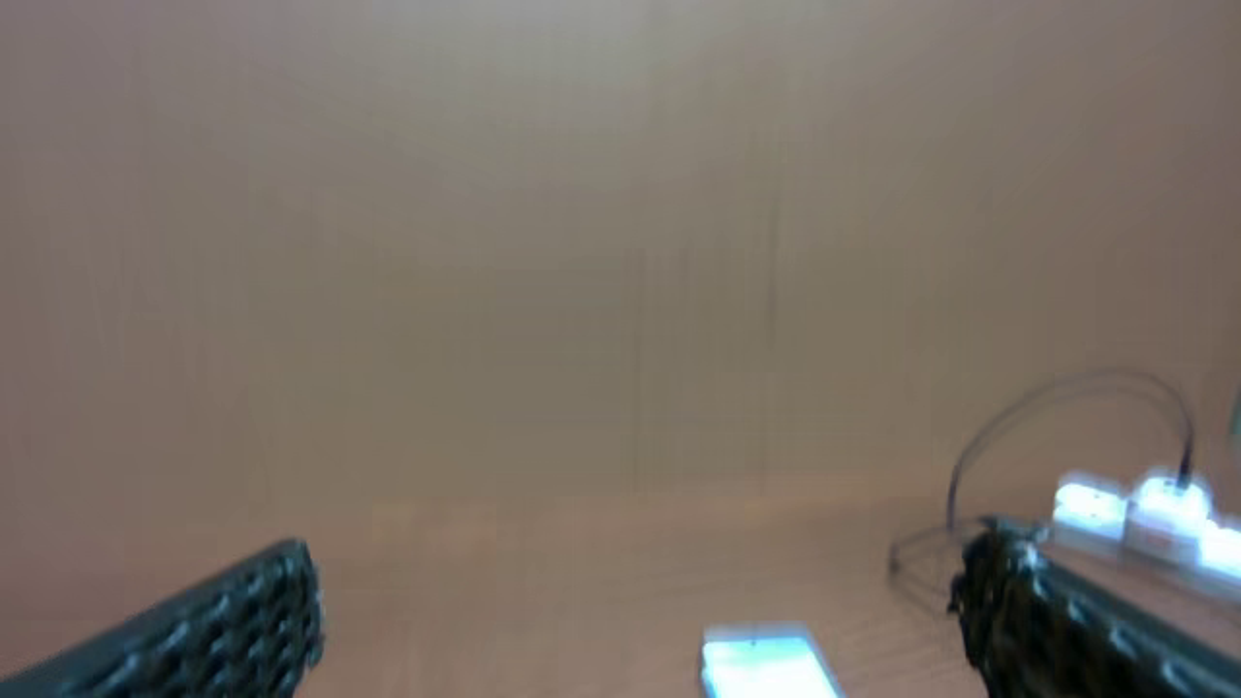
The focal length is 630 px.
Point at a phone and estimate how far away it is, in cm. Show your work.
Location: (764, 662)
Endpoints: (702, 661), (823, 661)
Apparent span = 823 - 702 = 121 px
Actual span ~ 7.7 cm
Depth = focal length * actual span / apparent span = 630 * 7.7 / 121 = 40.1 cm
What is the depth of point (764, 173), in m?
0.637
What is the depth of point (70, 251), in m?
0.525
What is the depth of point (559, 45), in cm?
57.2
